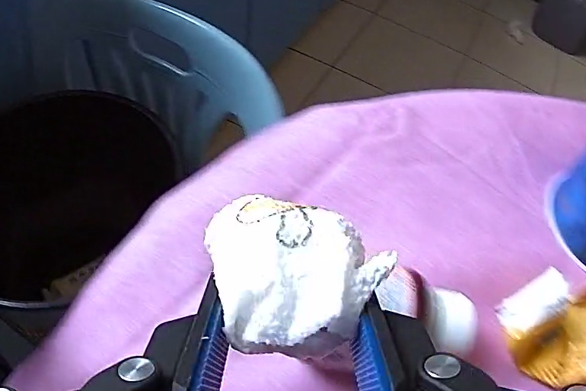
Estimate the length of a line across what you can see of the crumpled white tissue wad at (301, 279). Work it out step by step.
Real span ~ 3.5 cm
Endpoints: (286, 355), (317, 207)
Span in the image = sqrt((317 - 286)**2 + (355 - 207)**2) = 151 px
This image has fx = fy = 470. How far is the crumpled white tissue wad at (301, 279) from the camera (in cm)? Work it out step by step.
Depth = focal length * real span / span in the image = 470 * 3.5 / 151 = 10.9 cm
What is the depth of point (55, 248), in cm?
50.8
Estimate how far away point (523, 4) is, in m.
1.533
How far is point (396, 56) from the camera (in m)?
1.268
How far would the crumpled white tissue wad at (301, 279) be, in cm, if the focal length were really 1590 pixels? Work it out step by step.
Depth = focal length * real span / span in the image = 1590 * 3.5 / 151 = 36.9 cm
